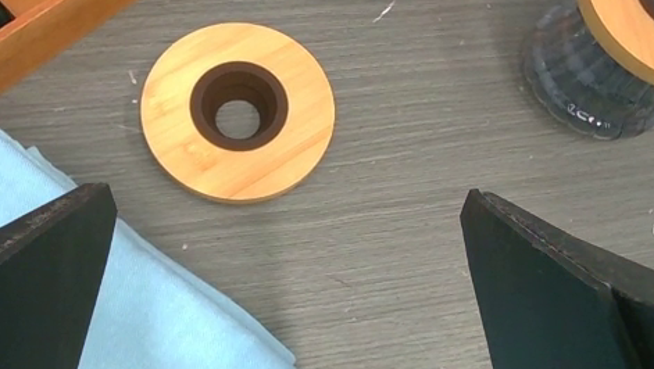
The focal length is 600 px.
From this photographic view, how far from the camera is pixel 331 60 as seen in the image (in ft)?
1.369

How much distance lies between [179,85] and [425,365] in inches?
8.86

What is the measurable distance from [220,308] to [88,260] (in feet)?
0.621

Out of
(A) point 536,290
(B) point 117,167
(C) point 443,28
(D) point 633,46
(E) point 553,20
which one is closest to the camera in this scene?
(A) point 536,290

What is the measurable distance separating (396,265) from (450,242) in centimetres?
4.0

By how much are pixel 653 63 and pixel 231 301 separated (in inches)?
10.47

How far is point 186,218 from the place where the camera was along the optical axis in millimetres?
369

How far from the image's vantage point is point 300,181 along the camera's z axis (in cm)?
36.4

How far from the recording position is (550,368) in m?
0.105

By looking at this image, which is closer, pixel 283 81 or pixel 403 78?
pixel 283 81

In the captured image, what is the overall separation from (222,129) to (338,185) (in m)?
0.083

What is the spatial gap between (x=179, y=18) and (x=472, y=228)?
321 mm

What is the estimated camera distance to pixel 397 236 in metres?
0.389

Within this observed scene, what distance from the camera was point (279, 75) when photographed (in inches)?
14.90

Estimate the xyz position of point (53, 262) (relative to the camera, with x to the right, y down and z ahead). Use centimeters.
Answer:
(-5.2, 1.5, 11.3)

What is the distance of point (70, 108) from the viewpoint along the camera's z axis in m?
0.375

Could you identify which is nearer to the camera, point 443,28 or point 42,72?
point 42,72

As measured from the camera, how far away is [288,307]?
1.197 ft

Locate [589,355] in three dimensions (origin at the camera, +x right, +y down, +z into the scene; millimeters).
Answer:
(38, 25, 91)

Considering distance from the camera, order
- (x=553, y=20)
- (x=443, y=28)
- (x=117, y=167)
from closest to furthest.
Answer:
(x=117, y=167), (x=553, y=20), (x=443, y=28)

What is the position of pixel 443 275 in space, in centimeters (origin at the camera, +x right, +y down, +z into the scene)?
(7.2, 5.6, 38.7)

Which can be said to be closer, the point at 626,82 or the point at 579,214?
the point at 626,82

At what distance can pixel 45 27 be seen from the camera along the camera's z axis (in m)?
0.351
